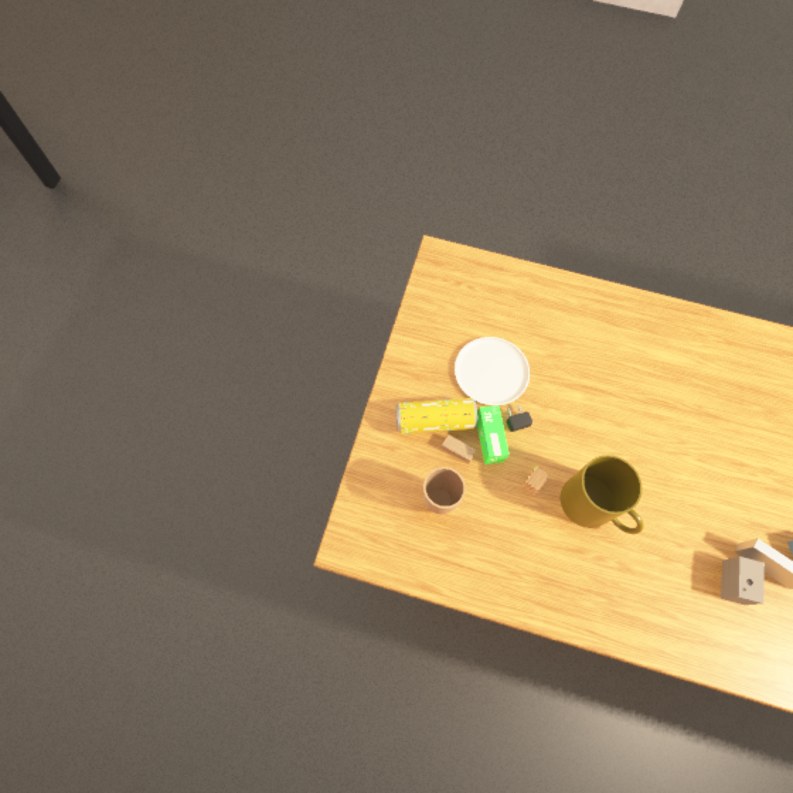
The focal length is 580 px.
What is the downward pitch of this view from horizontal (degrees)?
67°
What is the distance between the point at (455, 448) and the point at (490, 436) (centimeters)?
6.3 centimeters
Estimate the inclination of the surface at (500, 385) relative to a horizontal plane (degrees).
0°
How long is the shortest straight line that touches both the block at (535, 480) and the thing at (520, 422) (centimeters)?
7.3 centimeters
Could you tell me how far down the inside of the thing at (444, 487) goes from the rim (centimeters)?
8.9 centimeters
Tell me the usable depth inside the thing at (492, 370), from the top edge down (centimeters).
0.7 centimeters
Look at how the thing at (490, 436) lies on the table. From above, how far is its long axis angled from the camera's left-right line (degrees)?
83°
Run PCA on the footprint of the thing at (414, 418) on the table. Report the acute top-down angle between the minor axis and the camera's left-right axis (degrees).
82°
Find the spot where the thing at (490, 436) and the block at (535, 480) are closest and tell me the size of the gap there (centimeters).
4.7 centimeters
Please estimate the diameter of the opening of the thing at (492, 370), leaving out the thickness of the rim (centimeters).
13.1 centimeters
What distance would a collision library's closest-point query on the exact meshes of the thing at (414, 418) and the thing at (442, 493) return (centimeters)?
8.6 centimeters
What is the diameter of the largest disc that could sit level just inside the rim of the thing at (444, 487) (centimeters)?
5.7 centimeters
